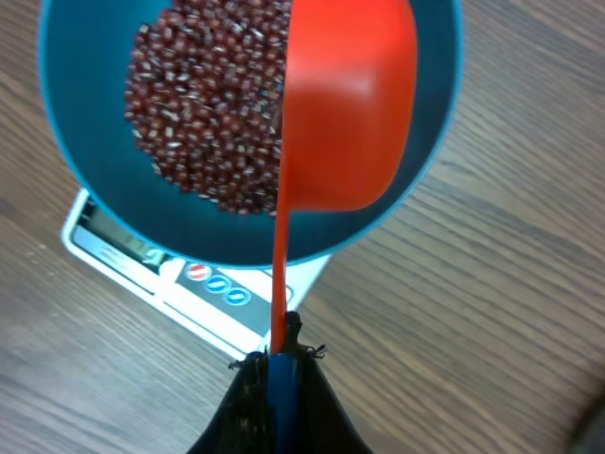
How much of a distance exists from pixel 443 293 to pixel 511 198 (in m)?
0.072

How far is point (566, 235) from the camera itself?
0.841ft

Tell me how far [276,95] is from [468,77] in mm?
126

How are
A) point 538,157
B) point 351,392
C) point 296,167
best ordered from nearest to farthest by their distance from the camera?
point 296,167, point 538,157, point 351,392

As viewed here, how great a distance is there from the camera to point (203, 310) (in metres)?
0.256

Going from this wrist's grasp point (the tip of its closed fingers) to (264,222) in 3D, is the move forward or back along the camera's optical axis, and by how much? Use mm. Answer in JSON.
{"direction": "forward", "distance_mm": 115}

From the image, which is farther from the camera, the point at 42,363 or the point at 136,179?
the point at 42,363

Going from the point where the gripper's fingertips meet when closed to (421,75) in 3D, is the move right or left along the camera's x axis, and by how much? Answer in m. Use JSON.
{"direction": "right", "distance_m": 0.054}

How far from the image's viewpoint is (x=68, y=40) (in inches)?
6.65

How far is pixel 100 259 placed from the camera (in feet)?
0.843

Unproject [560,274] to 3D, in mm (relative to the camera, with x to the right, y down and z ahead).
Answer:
(161, 30, 259)

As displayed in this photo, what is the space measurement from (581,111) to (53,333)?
1.225ft

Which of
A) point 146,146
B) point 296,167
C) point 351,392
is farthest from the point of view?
point 351,392

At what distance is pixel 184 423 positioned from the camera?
282 millimetres

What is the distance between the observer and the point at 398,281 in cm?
26.4

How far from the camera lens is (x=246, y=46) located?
202mm

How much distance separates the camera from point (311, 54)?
0.100m

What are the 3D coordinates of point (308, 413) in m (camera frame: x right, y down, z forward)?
(0.001, 0.030, 0.065)

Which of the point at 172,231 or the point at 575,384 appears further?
the point at 575,384

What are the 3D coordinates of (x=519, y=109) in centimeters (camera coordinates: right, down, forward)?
(13.2, -7.2, 25.1)

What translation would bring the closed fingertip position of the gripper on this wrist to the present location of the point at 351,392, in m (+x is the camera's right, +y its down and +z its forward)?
(0.035, 0.076, 0.178)

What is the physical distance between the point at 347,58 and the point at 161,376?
0.254m

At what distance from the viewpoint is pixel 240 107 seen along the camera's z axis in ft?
0.665

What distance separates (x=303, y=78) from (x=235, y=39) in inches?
4.77

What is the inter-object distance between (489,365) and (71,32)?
0.295 meters

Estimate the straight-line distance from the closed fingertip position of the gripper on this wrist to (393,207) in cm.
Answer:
8.4

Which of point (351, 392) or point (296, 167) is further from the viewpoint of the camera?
point (351, 392)
